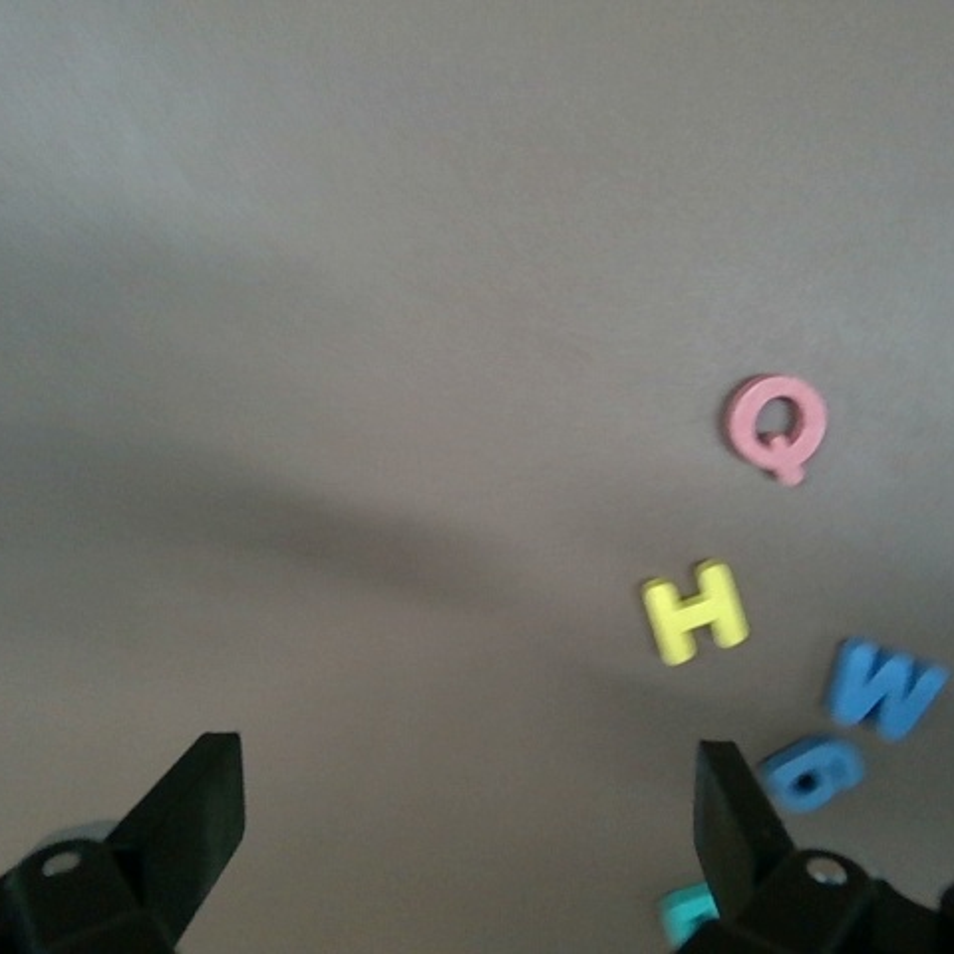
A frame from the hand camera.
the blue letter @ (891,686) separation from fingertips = 197 millimetres
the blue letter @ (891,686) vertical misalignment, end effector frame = 25 millimetres down
